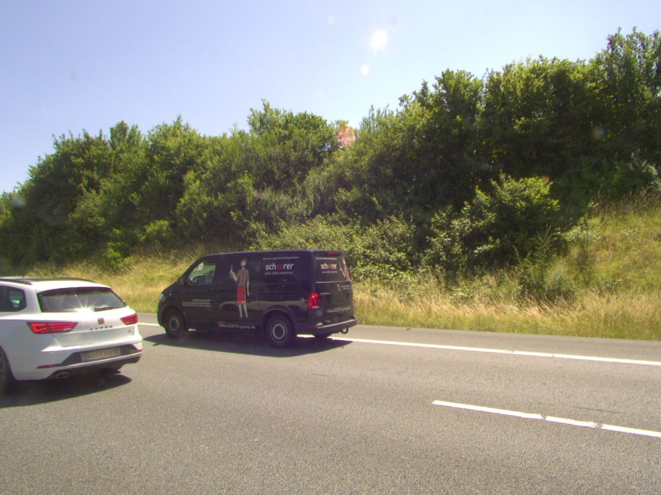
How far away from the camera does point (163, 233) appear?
1163 inches

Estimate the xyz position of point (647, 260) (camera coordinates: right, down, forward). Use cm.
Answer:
(1030, 42, 1567)

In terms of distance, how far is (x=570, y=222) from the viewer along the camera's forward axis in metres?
18.5

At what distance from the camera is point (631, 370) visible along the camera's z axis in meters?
7.28

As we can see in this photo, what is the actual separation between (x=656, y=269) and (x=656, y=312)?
16.5ft

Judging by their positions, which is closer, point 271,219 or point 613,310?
point 613,310

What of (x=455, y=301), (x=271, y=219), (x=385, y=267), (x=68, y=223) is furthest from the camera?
(x=68, y=223)

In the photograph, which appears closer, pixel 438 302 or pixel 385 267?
pixel 438 302

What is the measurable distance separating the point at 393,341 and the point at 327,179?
1805 cm

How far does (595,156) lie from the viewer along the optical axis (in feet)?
72.3

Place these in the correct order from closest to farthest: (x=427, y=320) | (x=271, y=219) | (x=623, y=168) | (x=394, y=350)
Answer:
(x=394, y=350), (x=427, y=320), (x=623, y=168), (x=271, y=219)

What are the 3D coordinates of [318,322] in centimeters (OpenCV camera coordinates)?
(-23, 137, 871)

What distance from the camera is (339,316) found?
925 cm

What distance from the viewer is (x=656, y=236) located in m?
16.7

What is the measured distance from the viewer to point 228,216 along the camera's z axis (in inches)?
1106

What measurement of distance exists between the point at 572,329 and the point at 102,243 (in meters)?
29.4

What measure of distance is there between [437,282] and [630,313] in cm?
713

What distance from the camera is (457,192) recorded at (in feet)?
74.8

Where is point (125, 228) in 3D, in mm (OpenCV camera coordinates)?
(-13918, -1249, 30769)

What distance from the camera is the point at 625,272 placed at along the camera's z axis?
15343mm

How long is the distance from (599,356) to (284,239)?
16.2 m

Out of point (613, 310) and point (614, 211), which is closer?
point (613, 310)

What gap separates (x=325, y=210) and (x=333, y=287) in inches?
684
